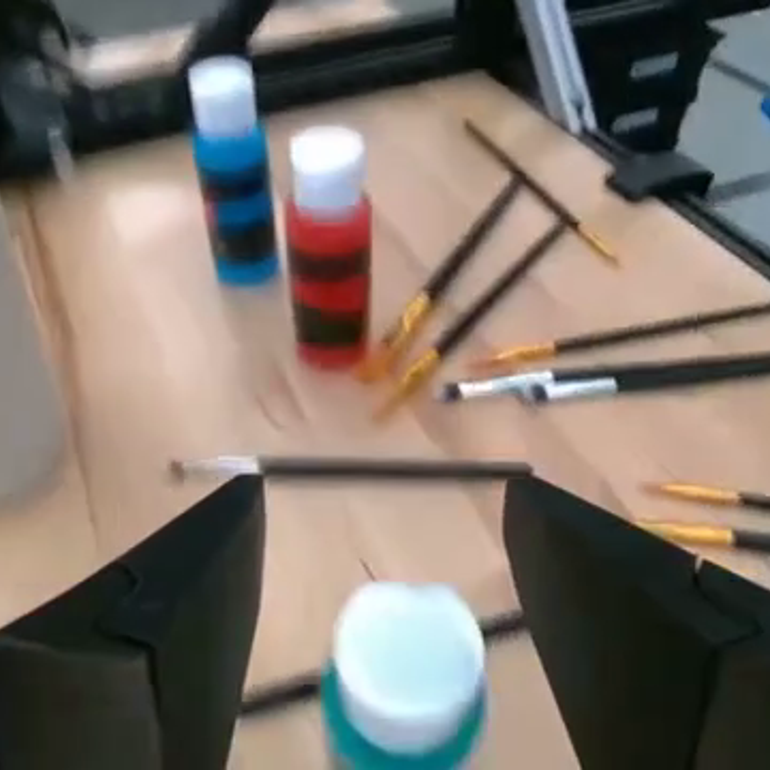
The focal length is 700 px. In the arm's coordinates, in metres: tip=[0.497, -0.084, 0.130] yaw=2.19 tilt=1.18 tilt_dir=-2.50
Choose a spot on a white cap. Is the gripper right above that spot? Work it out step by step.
White cap: pixel (405, 668)
Where the gripper would land: (392, 601)
Gap right in the picture ≈ 0.001 m
Gap up in the picture ≈ -0.012 m
Picture right, in the arm's axes = (cos(yaw), sin(yaw)) = (cos(2.19), sin(2.19)) = (-0.580, 0.814)
Picture up, in the arm's axes = (-sin(yaw), cos(yaw)) = (-0.814, -0.580)
Move = gap right · picture right + gap up · picture up = 0.001 · (-0.580, 0.814) + (-0.012) · (-0.814, -0.580) = (0.009, 0.008) m
New position = tip + move = (0.497, -0.084) + (0.009, 0.008) = (0.506, -0.076) m
Distance to move = √(0.009² + 0.008²) = 0.012 m
Lined up (within 0.02 m)? 0.012 < 0.02, so yes
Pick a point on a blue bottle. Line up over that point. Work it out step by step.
Blue bottle: pixel (232, 172)
Where the gripper would land: (392, 601)
Gap right in the picture ≈ -0.054 m
Gap up in the picture ≈ 0.222 m
Picture right, in the arm's axes = (cos(yaw), sin(yaw)) = (cos(2.19), sin(2.19)) = (-0.580, 0.814)
Picture up, in the arm's axes = (-sin(yaw), cos(yaw)) = (-0.814, -0.580)
Move = gap right · picture right + gap up · picture up = -0.054 · (-0.580, 0.814) + 0.222 · (-0.814, -0.580) = (-0.149, -0.173) m
New position = tip + move = (0.497, -0.084) + (-0.149, -0.173) = (0.348, -0.257) m
Distance to move = √((-0.149)² + (-0.173)²) = 0.228 m
Lined up before the move (within 0.02 m)? 0.228 ≥ 0.02, so no
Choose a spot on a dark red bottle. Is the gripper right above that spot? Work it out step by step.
Dark red bottle: pixel (326, 238)
Where the gripper would land: (392, 601)
Gap right in the picture ≈ -0.013 m
Gap up in the picture ≈ 0.161 m
Picture right, in the arm's axes = (cos(yaw), sin(yaw)) = (cos(2.19), sin(2.19)) = (-0.580, 0.814)
Picture up, in the arm's axes = (-sin(yaw), cos(yaw)) = (-0.814, -0.580)
Move = gap right · picture right + gap up · picture up = -0.013 · (-0.580, 0.814) + 0.161 · (-0.814, -0.580) = (-0.124, -0.104) m
New position = tip + move = (0.497, -0.084) + (-0.124, -0.104) = (0.373, -0.188) m
Distance to move = √((-0.124)² + (-0.104)²) = 0.162 m
Lined up (within 0.02 m)? 0.162 ≥ 0.02, so no
